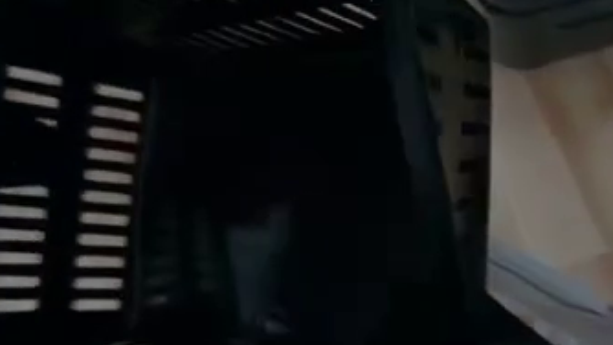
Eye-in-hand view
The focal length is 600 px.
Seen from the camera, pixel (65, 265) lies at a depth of 0.210m.
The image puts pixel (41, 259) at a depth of 0.205m.
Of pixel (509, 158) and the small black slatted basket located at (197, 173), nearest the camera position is the small black slatted basket located at (197, 173).
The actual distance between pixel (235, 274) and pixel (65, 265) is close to 0.057m.
